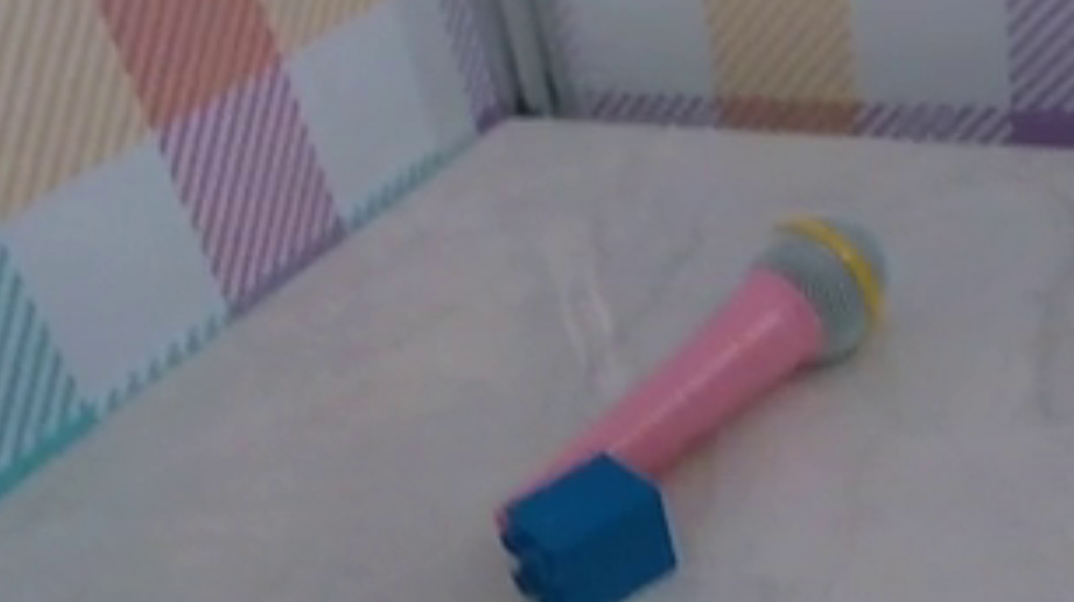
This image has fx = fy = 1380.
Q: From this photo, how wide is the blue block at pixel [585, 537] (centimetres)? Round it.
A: 5 centimetres
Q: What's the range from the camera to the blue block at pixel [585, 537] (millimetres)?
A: 402 millimetres
